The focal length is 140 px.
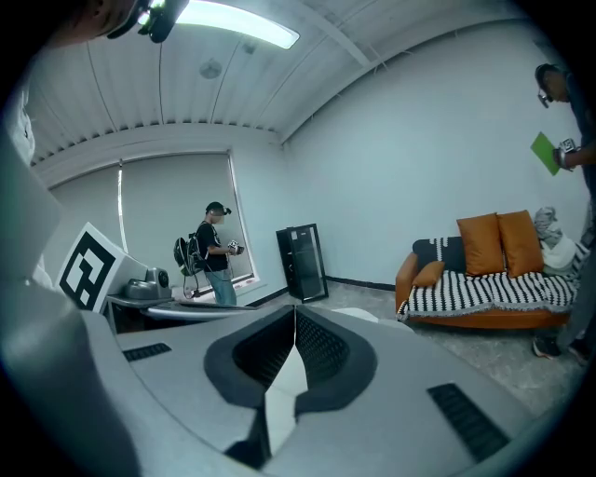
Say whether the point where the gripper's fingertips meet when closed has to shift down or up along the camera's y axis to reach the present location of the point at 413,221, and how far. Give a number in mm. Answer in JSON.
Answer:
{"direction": "up", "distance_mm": 211}

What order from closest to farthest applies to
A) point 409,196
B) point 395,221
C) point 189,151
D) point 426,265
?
point 426,265 → point 409,196 → point 395,221 → point 189,151

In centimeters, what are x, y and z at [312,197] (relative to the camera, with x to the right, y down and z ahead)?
(25.3, -64.8, 225.5)

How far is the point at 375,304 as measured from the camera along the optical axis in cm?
142.3

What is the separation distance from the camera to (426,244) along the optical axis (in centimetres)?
110.5

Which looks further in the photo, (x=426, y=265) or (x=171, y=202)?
(x=171, y=202)

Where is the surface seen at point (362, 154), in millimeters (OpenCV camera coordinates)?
(797, -999, 1475)

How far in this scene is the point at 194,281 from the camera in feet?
5.449

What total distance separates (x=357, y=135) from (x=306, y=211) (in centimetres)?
138.9

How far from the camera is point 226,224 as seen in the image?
198.1cm

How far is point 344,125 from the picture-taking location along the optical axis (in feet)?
5.025

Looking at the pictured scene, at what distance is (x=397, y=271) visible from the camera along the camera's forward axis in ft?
4.752

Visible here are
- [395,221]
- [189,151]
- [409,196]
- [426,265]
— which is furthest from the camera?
[189,151]

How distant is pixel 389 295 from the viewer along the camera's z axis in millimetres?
1467

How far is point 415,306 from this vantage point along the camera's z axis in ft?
2.508

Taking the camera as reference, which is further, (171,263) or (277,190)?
(277,190)

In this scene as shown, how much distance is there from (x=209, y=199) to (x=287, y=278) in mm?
1670

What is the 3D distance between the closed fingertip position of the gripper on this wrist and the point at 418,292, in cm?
121.9

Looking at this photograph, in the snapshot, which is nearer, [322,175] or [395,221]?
[395,221]

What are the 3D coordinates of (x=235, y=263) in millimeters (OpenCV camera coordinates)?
(-943, 408, 2026)

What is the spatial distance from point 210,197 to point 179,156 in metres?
0.812

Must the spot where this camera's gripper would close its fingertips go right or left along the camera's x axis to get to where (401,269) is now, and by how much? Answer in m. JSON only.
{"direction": "right", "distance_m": 0.840}

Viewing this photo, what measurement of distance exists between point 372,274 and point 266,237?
164.0 centimetres

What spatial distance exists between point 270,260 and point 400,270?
5.765ft

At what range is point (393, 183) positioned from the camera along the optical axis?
1302 millimetres

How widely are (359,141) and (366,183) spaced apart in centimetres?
53.5

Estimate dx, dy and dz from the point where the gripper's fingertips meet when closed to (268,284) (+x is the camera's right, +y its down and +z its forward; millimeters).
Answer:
(-441, 709, 2029)
